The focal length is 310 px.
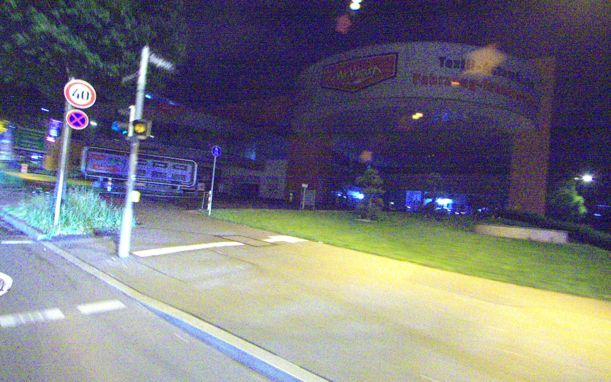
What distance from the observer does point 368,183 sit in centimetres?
1514

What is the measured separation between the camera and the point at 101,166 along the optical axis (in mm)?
23997

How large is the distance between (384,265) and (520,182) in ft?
115

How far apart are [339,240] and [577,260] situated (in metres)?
6.63

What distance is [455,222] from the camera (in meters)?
17.2

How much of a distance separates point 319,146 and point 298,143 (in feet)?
13.8

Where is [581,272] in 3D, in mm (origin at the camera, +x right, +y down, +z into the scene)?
(6899, 1771, 7877)

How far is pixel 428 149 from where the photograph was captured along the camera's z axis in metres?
48.2

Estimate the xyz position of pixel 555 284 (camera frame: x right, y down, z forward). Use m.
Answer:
(5.50, 1.81, 6.96)

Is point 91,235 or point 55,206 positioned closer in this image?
point 91,235

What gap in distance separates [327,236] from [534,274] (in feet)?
18.5

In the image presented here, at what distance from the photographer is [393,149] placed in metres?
50.9

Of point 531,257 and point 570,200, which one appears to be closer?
point 531,257

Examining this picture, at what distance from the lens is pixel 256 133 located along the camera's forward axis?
5368 centimetres

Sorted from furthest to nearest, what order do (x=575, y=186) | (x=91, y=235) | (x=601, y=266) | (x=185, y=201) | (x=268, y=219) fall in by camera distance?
1. (x=575, y=186)
2. (x=185, y=201)
3. (x=268, y=219)
4. (x=601, y=266)
5. (x=91, y=235)

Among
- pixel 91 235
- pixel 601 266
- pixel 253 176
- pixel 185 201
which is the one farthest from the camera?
pixel 253 176

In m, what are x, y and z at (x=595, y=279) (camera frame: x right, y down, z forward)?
(6.91, 1.84, 7.52)

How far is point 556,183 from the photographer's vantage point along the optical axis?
40646 millimetres

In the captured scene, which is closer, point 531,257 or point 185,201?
point 531,257

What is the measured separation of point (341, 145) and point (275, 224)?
40812 mm

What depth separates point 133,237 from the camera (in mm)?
7587

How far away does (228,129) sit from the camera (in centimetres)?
4985

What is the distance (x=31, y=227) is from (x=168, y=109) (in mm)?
43504
